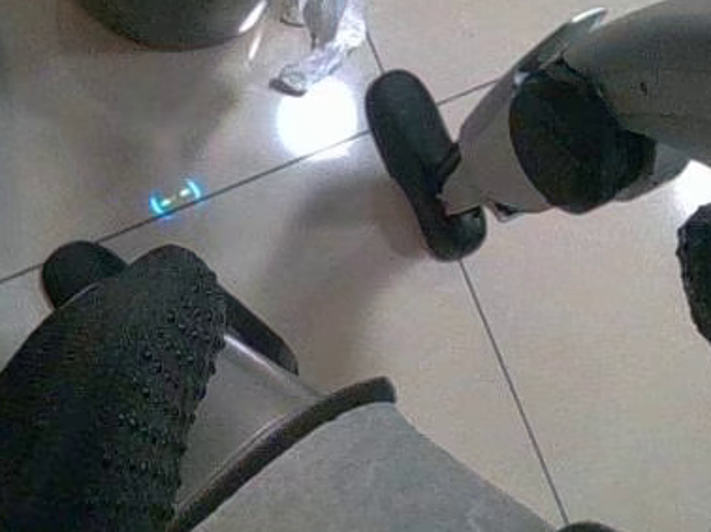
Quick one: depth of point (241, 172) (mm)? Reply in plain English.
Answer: Relative to the camera, point (241, 172) sits at a depth of 640 millimeters.
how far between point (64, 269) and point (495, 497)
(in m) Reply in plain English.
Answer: Between point (64, 269) and point (495, 497), the distance is 0.51 meters.
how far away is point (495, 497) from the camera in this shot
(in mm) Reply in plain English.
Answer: Relative to the camera, point (495, 497) sits at a depth of 155 millimeters.
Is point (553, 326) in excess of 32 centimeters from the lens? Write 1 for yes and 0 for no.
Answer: 1
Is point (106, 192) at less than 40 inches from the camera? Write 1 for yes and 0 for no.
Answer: 1
